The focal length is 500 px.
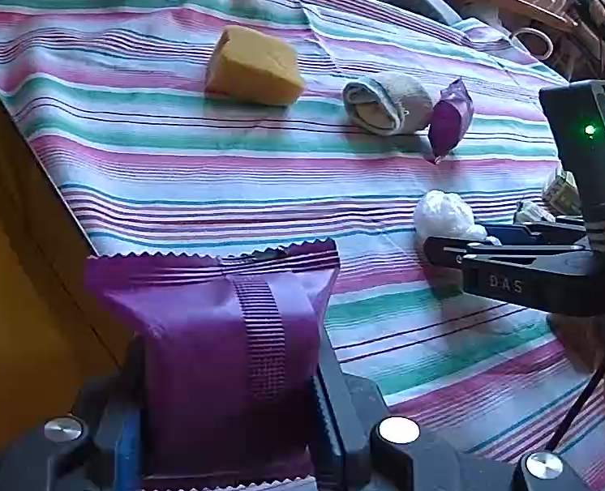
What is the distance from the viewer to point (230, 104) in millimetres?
349

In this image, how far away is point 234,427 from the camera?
0.094m

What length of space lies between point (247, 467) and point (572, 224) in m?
0.273

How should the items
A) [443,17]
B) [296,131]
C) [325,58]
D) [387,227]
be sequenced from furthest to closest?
[443,17] > [325,58] > [296,131] > [387,227]

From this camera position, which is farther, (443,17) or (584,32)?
(584,32)

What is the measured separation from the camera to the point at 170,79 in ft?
1.119

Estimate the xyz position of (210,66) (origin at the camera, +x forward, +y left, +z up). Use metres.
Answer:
(0.351, 0.067, 0.134)

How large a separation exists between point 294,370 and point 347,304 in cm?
17.8

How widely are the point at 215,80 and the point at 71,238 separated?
8.13 inches

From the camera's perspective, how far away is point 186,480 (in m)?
0.097

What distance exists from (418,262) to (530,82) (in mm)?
498

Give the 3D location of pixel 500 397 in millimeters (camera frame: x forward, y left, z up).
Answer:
(267, -117, -89)

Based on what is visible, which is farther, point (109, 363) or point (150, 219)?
point (150, 219)

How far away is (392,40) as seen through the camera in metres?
0.544

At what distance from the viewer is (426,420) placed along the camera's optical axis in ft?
0.788

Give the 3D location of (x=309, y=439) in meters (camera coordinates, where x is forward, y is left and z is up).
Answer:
(0.098, -0.002, -0.040)

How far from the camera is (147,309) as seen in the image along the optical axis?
3.64 inches

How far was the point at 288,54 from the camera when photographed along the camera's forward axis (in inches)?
14.30

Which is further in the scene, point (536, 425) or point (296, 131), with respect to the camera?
point (296, 131)

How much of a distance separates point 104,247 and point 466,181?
0.995 feet

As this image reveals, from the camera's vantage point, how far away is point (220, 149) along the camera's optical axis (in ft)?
1.031

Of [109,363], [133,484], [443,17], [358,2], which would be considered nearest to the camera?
[133,484]

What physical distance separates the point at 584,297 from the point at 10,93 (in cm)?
34.2
